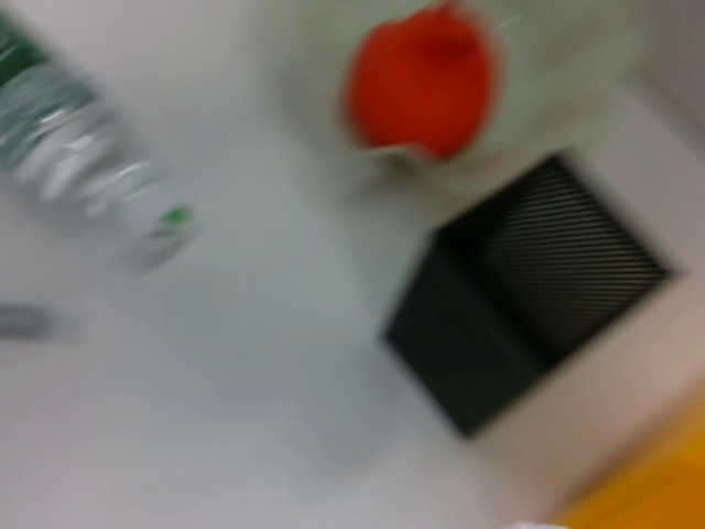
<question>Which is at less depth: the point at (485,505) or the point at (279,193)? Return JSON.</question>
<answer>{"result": "point at (485,505)"}</answer>
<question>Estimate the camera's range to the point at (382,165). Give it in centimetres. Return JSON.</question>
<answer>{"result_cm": 40.2}</answer>
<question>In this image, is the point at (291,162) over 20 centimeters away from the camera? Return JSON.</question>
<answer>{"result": true}</answer>
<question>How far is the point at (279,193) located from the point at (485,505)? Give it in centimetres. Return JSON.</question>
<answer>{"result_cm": 20.1}</answer>
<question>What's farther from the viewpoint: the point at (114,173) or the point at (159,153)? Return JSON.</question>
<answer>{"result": "point at (159,153)"}</answer>
